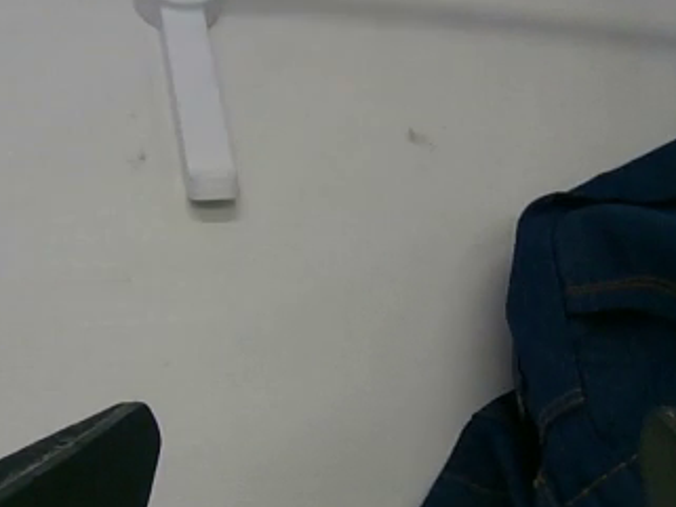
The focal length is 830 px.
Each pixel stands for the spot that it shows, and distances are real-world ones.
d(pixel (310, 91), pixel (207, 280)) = 0.176m
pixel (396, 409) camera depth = 0.483m
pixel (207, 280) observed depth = 0.504m
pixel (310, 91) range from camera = 0.604m
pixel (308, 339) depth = 0.497m
